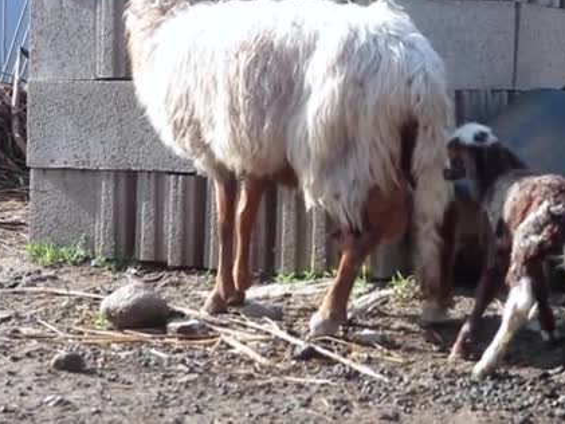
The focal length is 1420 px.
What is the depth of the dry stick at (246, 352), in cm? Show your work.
Edge pixels: (220, 335), (272, 366)
True size: about 25.5 cm
Size in the image = sqrt((272 - 220)^2 + (366 - 335)^2) = 61 px
Distance from the camera = focal length * true size / size in the image = 1420 * 25.5 / 61 = 593.6 cm
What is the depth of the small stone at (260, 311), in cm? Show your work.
Edge pixels: (238, 306), (283, 314)
True size: about 21.6 cm
Size in the image = sqrt((283 - 238)^2 + (314 - 306)^2) = 46 px
Distance from the camera = focal length * true size / size in the image = 1420 * 21.6 / 46 = 666.8 cm
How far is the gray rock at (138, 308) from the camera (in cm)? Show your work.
Edge pixels: (99, 307), (169, 307)
True size: about 32.1 cm
Size in the image = 169 - 99 = 70 px
Distance from the camera = focal length * true size / size in the image = 1420 * 32.1 / 70 = 651.2 cm
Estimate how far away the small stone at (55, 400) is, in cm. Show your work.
Edge pixels: (43, 403), (70, 401)
True size: about 10.1 cm
Size in the image = sqrt((70 - 43)^2 + (403 - 401)^2) = 27 px
Distance from the camera = focal length * true size / size in the image = 1420 * 10.1 / 27 = 531.2 cm
